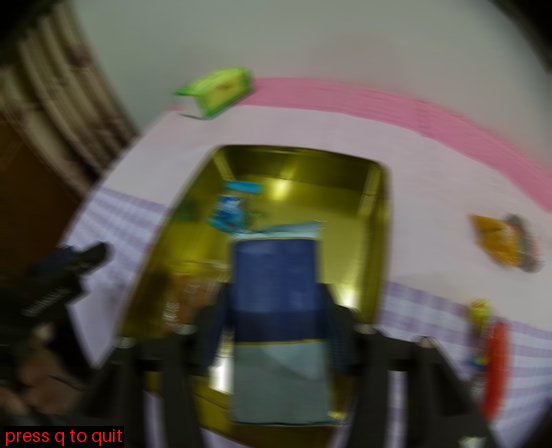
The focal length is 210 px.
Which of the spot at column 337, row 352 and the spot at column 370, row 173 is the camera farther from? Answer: spot at column 370, row 173
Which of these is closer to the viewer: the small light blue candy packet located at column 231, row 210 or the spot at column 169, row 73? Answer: small light blue candy packet located at column 231, row 210
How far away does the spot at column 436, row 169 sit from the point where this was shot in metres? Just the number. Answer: 0.208
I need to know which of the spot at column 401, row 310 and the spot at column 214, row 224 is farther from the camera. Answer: spot at column 214, row 224
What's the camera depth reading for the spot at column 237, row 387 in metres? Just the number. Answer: 0.081
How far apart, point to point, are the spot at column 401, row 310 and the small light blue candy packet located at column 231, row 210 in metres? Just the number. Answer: 0.175
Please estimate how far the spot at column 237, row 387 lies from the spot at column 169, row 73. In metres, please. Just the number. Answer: 0.747
